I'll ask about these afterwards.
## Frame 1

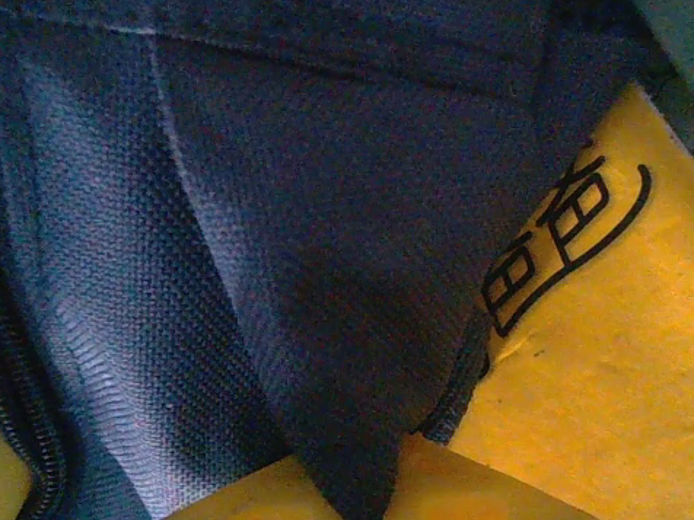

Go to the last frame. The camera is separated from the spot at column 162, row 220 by 77 millimetres.
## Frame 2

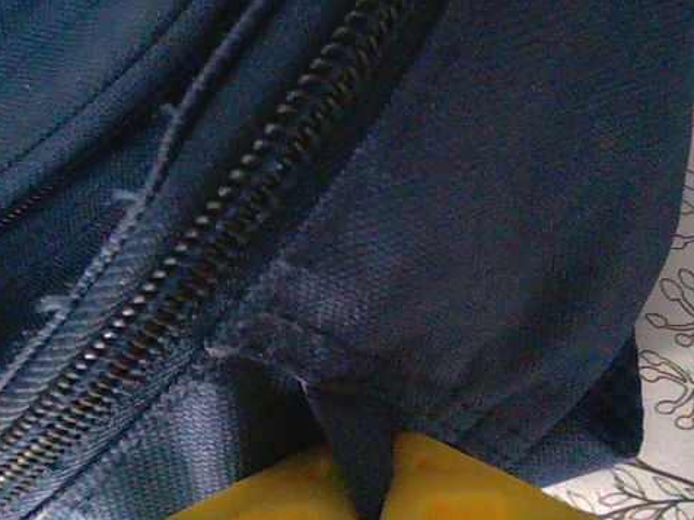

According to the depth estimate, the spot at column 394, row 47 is 76 millimetres from the camera.
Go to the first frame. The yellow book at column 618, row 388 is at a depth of 81 millimetres.
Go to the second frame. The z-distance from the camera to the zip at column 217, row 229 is 74 millimetres.
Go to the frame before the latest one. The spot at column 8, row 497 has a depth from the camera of 91 millimetres.
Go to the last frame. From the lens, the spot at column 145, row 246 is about 74 millimetres away.
